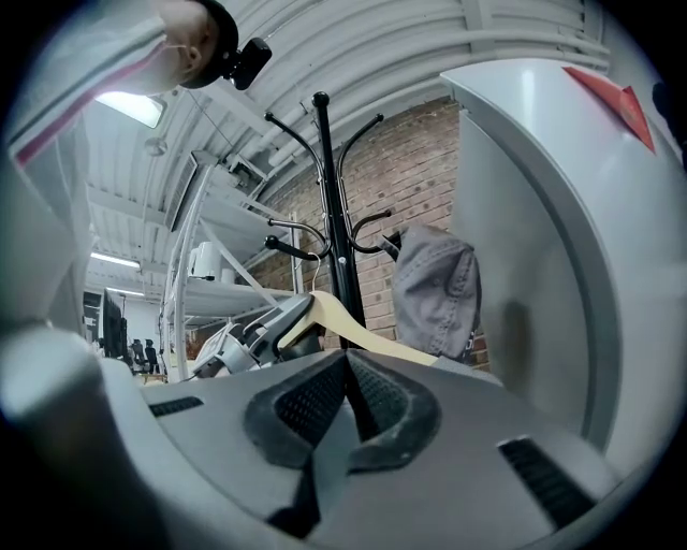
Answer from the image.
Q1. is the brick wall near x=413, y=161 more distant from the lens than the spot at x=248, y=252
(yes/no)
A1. No.

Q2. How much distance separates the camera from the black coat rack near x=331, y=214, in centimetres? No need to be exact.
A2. About 31 centimetres.

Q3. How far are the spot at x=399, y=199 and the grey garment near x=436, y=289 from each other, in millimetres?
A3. About 740 millimetres.

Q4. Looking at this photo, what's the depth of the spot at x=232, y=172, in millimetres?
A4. About 1135 millimetres.

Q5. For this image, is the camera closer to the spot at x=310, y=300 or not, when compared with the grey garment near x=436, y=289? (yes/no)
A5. No.

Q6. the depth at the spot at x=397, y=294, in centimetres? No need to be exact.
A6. About 20 centimetres.

